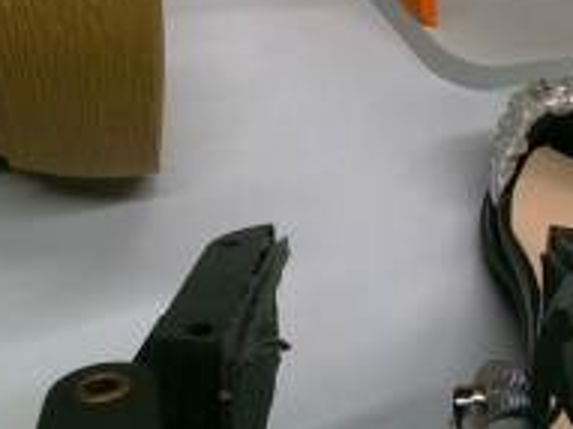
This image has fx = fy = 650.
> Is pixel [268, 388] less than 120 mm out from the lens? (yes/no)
Yes.
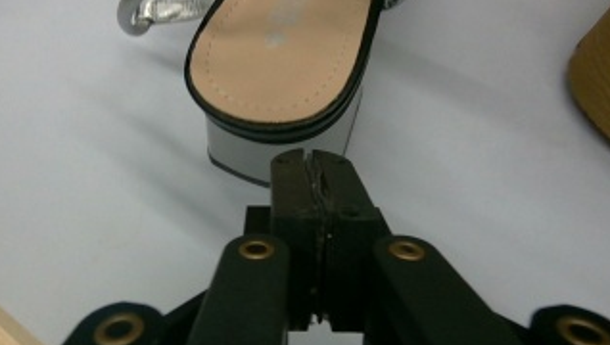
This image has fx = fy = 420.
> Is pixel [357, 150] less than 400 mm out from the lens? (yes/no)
Yes.
